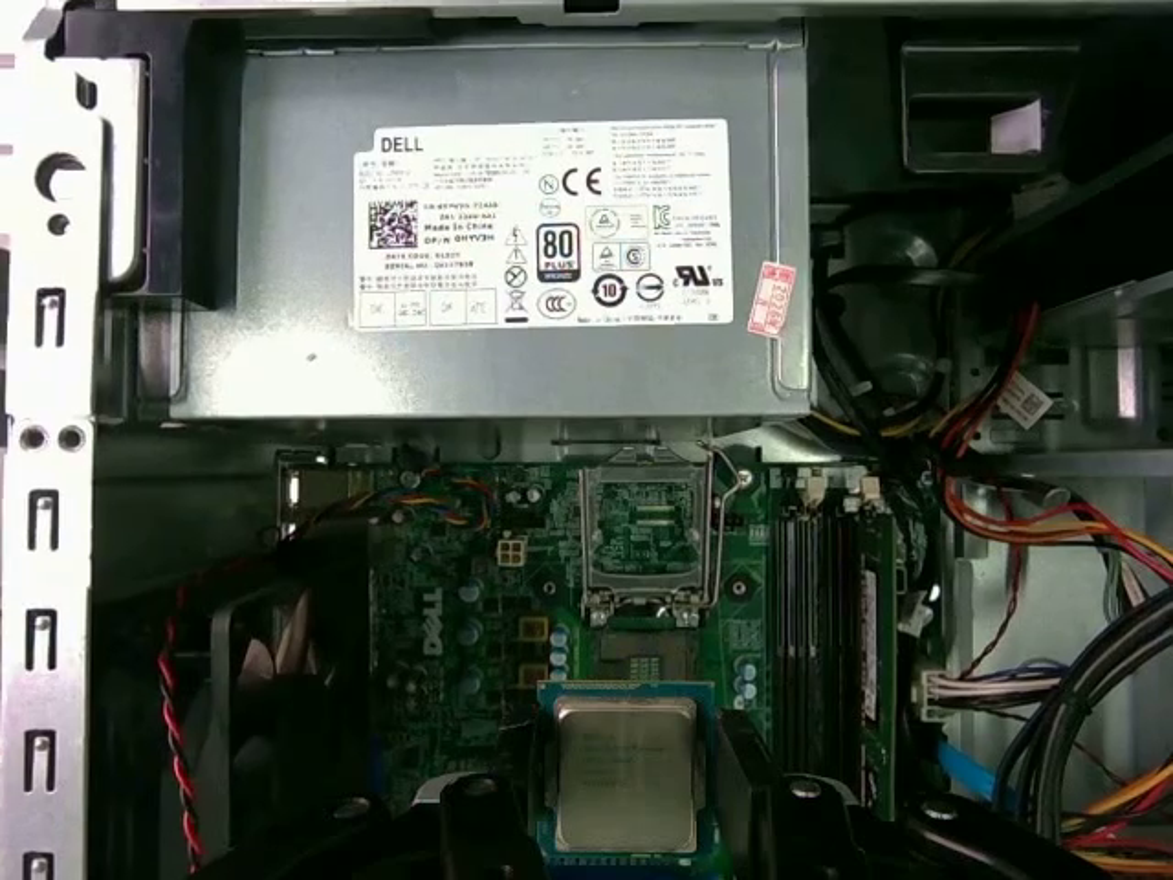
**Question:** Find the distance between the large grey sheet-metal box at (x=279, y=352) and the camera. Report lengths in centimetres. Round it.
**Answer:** 15 cm.

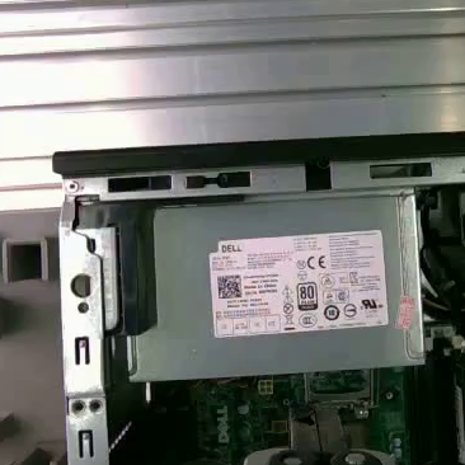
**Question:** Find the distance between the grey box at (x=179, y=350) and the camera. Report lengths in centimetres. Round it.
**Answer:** 22 cm.

